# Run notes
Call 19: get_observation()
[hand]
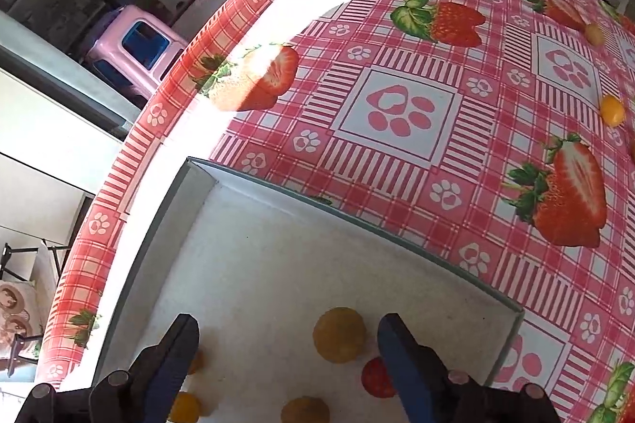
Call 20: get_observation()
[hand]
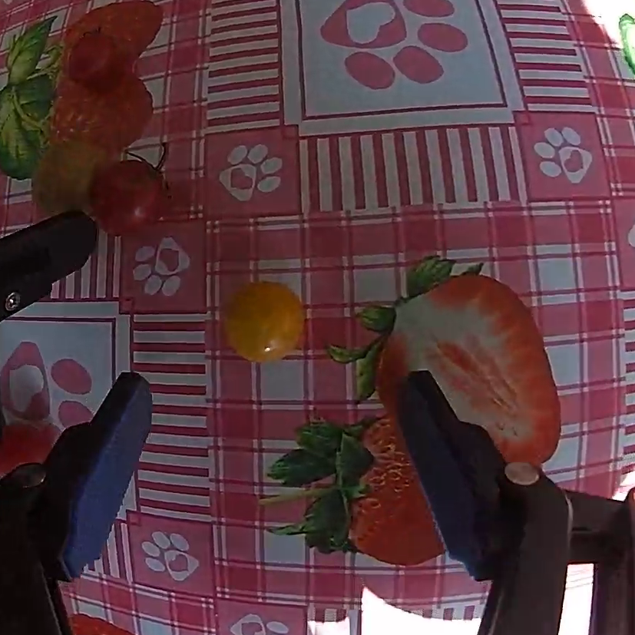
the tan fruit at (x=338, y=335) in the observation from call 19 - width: 0.027 meters
